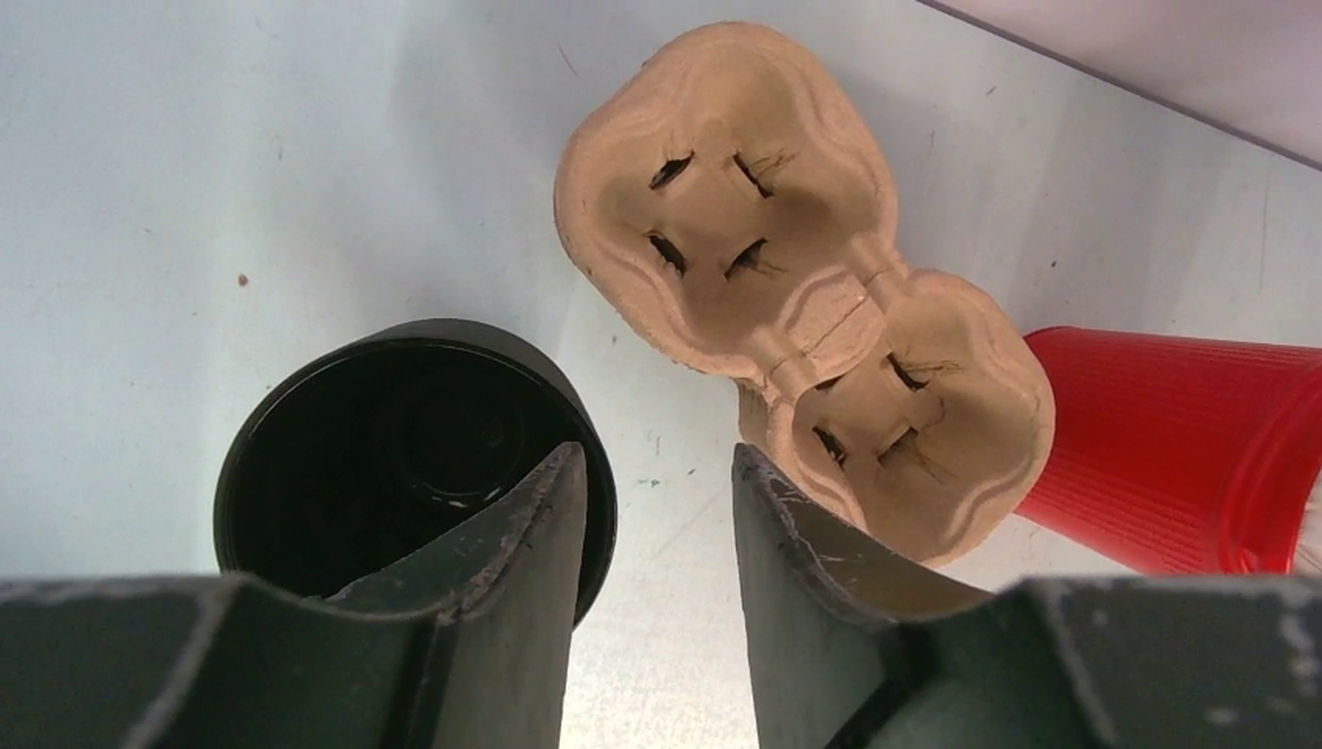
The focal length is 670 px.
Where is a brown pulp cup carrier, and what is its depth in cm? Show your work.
Pixel: (727, 206)
Endpoints: (626, 84), (1010, 509)
Size in the image = sqrt((1010 - 626)^2 + (509 - 84)^2) = 573 px
Actual size: about 21.3 cm
Depth = focal length * actual size / size in the image = 670 * 21.3 / 573 = 24.9 cm
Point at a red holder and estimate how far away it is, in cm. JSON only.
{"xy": [1177, 479], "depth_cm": 24.4}
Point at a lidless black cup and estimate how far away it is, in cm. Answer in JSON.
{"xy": [410, 397], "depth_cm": 21.2}
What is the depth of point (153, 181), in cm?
25.5
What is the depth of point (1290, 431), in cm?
21.7
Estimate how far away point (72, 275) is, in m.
0.25
